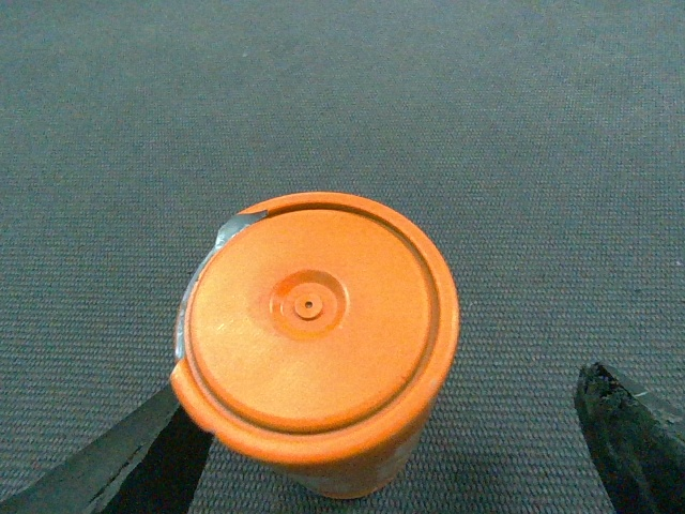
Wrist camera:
1. I want the depth gap: how far behind the spot at 398,293 is the spot at 492,45? (Unit: cm) Roughly is fine.
18 cm.
2. how far apart the orange cap at pixel 317,338 and the spot at 206,298
(Unit: cm) Roughly is fine.
2 cm.
3. Who is nearer to the camera, the spot at 533,389 or the orange cap at pixel 317,338?
The orange cap at pixel 317,338.
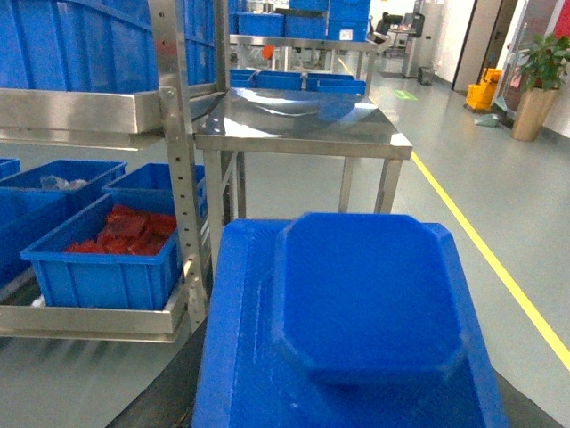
4. I want the depth gap: how far behind the spot at 34,260 is the spot at 320,114? (Unit: cm) Roughly is fine.
24 cm.
5. how far apart the spot at 46,224 and the spot at 179,303
(Unit: cm) Roughly is fine.
57 cm.
6. Who is nearer to the camera, the spot at 219,374 or the spot at 46,224?
The spot at 219,374.
